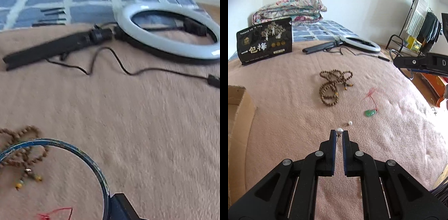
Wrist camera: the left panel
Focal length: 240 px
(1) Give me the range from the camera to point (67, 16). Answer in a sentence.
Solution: The range from the camera to point (67, 16) is 56.2 centimeters.
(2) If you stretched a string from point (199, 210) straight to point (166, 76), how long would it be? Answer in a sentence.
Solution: Point (166, 76) lies at a distance from point (199, 210) of about 22.2 centimeters.
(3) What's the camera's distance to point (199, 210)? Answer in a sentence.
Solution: Point (199, 210) appears at a camera distance of 24.0 centimeters.
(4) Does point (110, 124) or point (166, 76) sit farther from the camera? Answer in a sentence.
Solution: Checking point (110, 124) against point (166, 76), the farther from the camera turns out to be point (166, 76).
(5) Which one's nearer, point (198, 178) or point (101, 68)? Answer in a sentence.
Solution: Of point (101, 68) and point (198, 178), the one nearer the lens is point (198, 178).
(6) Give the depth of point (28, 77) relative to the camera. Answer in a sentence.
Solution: The range from the camera to point (28, 77) is 37.8 centimeters.
